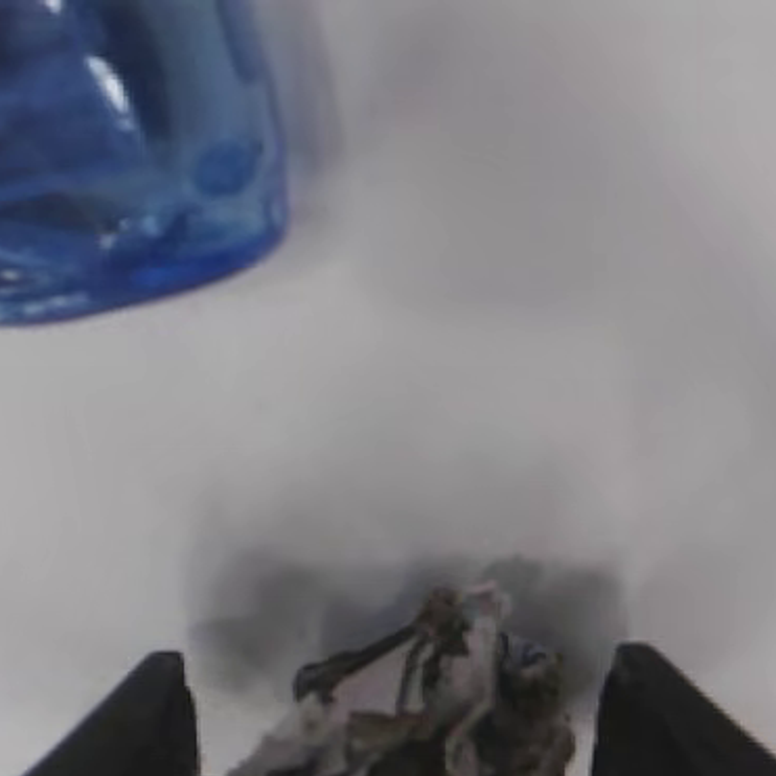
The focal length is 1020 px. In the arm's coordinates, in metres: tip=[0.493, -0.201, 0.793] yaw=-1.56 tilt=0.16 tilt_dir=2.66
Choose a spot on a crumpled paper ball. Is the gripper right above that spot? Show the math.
Crumpled paper ball: at (396, 774)
Going straight down, the gripper lands at: (391, 678)
Error right in the image: about 0.001 m
Error up in the image: about 0.000 m
Image right, in the arm's axes = (cos(yaw), sin(yaw)) = (cos(-1.56), sin(-1.56)) = (0.011, -1.000)
Image up, in the arm's axes = (-sin(yaw), cos(yaw)) = (1.000, 0.011)
Move = error right * image right + error up * image up = 0.001 * (0.011, -1.000) + 0.000 * (1.000, 0.011) = (0.000, -0.001) m
Goal = tip + move = (0.493, -0.201) + (0.000, -0.001) = (0.493, -0.202) m
Length of the move = sqrt(0.000^2 + (-0.001)^2) = 0.001 m
Lined up (within 0.02 m)? 0.001 < 0.02, so yes
